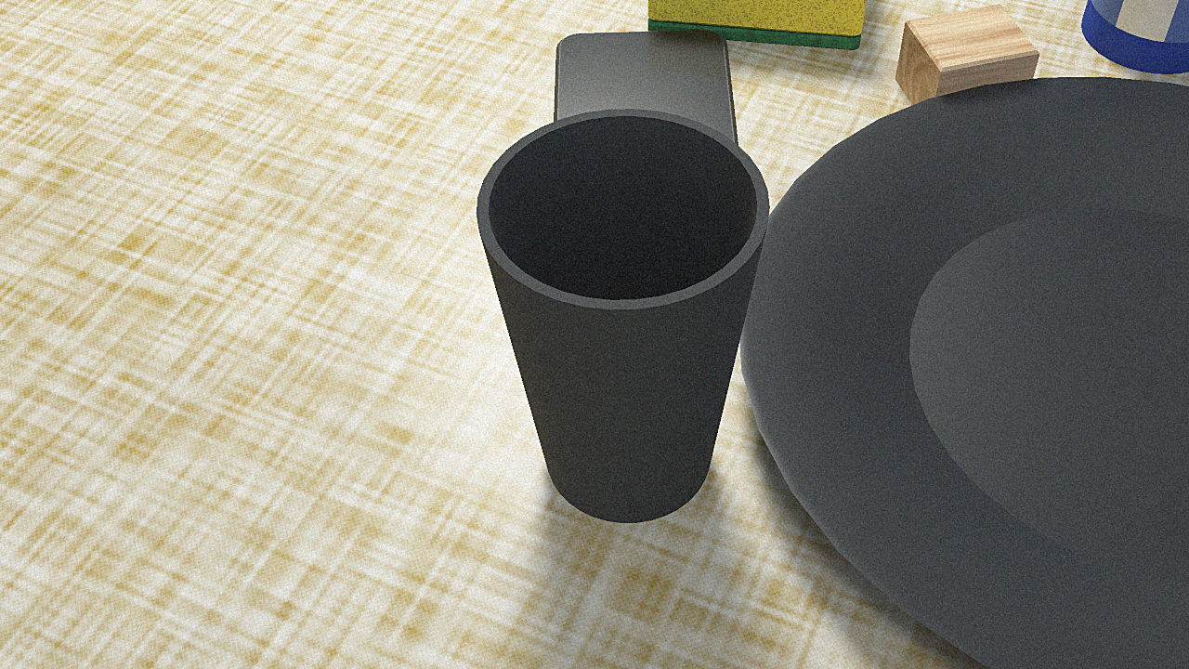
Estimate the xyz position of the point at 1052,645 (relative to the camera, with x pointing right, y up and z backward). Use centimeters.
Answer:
(11.8, -8.0, -33.0)

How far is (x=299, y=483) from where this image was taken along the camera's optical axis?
390 millimetres

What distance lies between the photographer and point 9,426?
40.9 cm

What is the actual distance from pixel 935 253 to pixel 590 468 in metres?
0.158

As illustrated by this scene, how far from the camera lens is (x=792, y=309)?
41.0 cm

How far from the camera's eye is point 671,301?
29.2 cm

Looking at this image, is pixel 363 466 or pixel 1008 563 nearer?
pixel 1008 563

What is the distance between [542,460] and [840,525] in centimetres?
9.4

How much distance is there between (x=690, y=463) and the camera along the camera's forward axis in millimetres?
361

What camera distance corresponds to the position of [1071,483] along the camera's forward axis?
37.6cm

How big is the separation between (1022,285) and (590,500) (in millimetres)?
168

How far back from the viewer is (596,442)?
0.341m

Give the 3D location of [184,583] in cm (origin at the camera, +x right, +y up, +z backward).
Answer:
(-11.8, -7.1, -36.9)

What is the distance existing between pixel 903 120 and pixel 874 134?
0.014m

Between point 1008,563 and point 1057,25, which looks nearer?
point 1008,563

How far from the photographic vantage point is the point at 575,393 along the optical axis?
325mm

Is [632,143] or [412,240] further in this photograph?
[412,240]
